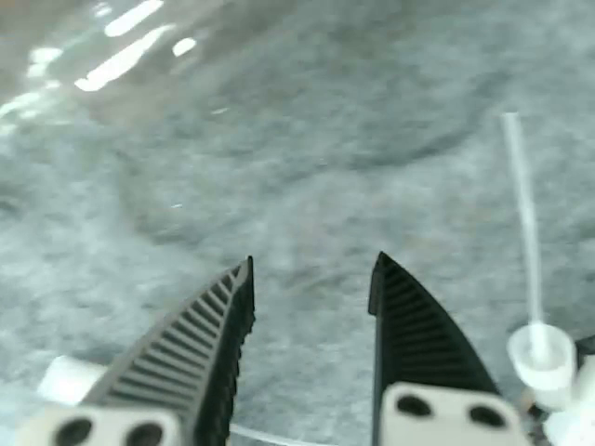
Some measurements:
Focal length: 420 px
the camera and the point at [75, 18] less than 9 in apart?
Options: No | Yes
Yes
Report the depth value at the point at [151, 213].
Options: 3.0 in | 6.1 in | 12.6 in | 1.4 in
6.1 in
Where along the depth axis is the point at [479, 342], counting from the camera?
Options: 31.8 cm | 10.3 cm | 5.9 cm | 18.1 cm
18.1 cm
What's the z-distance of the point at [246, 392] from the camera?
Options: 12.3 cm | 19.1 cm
19.1 cm
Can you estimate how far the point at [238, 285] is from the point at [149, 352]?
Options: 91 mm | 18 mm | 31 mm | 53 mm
31 mm
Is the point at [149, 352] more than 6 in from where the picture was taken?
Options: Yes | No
No
